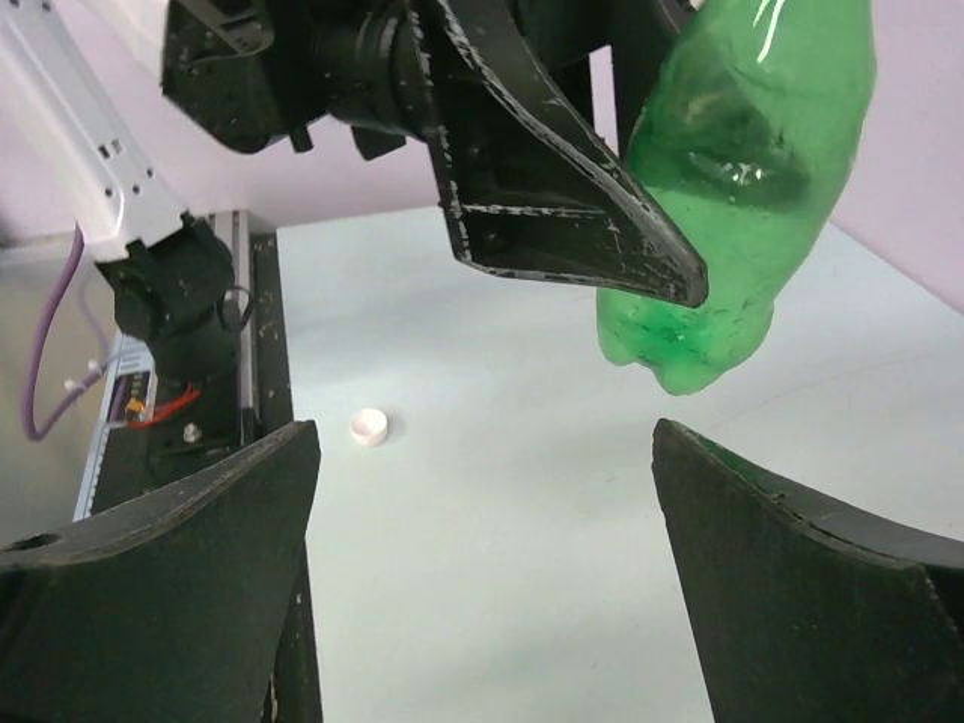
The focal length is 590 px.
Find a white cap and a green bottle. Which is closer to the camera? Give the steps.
White cap: pixel (369, 425), depth ≈ 49.4 cm
Green bottle: pixel (744, 142), depth ≈ 14.0 cm
Depths: 14.0 < 49.4
Closer to the camera: green bottle
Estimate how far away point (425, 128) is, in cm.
18.2
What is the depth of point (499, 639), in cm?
37.5
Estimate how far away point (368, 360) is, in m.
0.566
